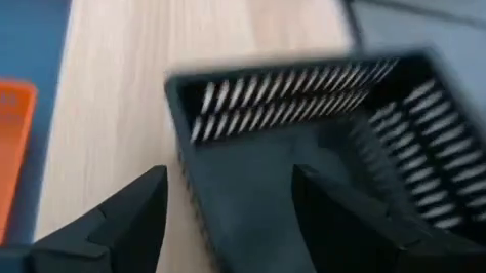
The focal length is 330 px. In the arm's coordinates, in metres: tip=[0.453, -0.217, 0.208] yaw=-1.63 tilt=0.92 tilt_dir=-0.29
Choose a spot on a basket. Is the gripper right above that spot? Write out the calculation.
Basket: pixel (365, 119)
Going straight down, the gripper lands at: (185, 217)
Error right in the image ≈ 0.113 m
Error up in the image ≈ 0.067 m
Image right, in the arm's axes = (cos(yaw), sin(yaw)) = (cos(-1.63), sin(-1.63)) = (-0.059, -0.998)
Image up, in the arm's axes = (-sin(yaw), cos(yaw)) = (0.998, -0.059)
Move = error right * image right + error up * image up = 0.113 * (-0.059, -0.998) + 0.067 * (0.998, -0.059) = (0.060, -0.117) m
Goal = tip + move = (0.453, -0.217) + (0.060, -0.117) = (0.513, -0.334) m
Length of the move = sqrt(0.060^2 + (-0.117)^2) = 0.131 m
Lined up (within 0.02 m)? 0.131 >= 0.02, so no
